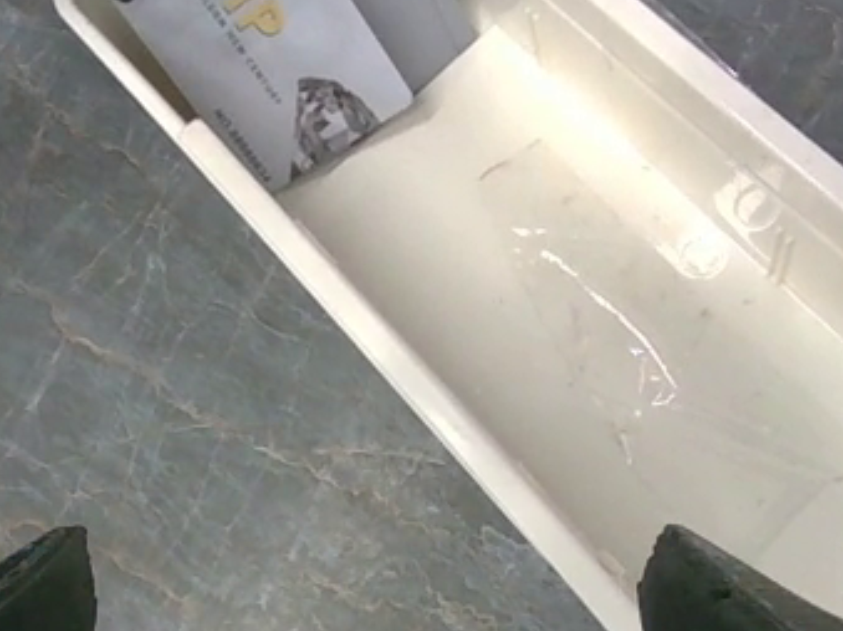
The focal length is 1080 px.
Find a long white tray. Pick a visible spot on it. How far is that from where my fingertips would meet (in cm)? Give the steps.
Where the fingertips would meet: at (366, 547), depth ~ 15.0 cm
Long white tray: at (665, 321), depth ~ 27.4 cm
Ahead = object depth - fingertip depth = 27.4 - 15.0 = 12.4 cm
Right of the fingertips ~ 7.5 cm
Down from the fingertips ~ -4.3 cm
Distance = sqrt(ahead**2 + right**2 + down**2) = sqrt(12.4**2 + 7.5**2 + (-4.3)**2) = 15.1 cm
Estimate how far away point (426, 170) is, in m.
0.30
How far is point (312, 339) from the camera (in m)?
0.30
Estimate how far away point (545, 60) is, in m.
0.29
